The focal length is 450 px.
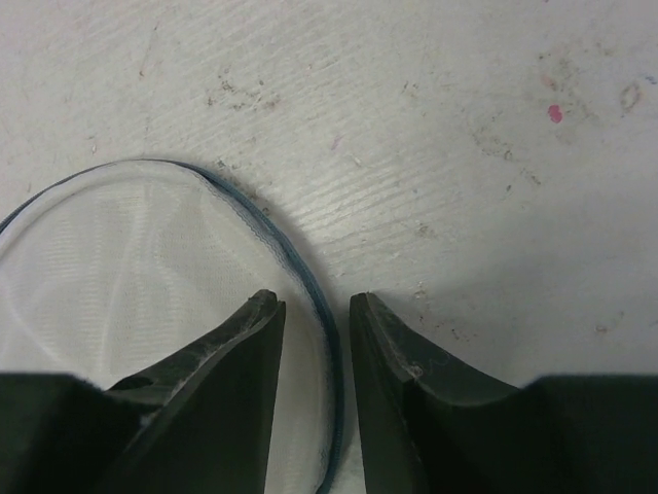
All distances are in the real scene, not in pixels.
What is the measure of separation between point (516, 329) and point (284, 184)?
9.0 cm

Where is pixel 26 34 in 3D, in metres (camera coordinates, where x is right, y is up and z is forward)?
(-0.129, 0.090, 0.186)

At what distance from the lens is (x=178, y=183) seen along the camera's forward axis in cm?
16.5

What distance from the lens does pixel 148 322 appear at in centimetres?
17.1

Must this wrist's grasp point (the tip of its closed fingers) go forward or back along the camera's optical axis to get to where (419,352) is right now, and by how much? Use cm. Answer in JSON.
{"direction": "back", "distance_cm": 5.7}

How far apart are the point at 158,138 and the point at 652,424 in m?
0.173

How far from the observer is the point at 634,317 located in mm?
131

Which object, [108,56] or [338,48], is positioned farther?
[108,56]

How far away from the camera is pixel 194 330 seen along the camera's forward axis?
166mm

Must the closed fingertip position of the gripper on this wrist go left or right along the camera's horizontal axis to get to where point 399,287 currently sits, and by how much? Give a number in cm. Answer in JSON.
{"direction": "right", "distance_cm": 2.8}

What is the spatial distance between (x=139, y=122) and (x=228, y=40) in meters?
0.047

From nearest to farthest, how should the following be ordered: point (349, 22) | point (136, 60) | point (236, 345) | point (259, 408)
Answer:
1. point (236, 345)
2. point (259, 408)
3. point (349, 22)
4. point (136, 60)

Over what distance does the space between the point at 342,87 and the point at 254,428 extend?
0.360 ft

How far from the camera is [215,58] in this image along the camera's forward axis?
16.3 cm

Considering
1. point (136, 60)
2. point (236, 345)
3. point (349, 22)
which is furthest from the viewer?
point (136, 60)

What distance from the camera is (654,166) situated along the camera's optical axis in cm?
12.8

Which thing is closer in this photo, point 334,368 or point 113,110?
point 334,368

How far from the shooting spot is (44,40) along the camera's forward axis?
0.602 feet

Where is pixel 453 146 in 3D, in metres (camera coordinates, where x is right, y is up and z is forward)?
(0.040, 0.032, 0.142)

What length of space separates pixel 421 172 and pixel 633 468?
0.401 feet

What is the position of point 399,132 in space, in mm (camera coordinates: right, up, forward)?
(23, 38, 147)

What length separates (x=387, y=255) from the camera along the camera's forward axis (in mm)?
149

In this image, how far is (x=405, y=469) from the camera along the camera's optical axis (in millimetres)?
72

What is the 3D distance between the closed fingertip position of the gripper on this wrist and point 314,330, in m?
0.011

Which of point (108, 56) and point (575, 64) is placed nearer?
point (575, 64)

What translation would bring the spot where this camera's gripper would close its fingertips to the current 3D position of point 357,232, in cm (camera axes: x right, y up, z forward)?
(1.4, 2.3, 0.2)

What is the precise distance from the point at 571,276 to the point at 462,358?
42mm
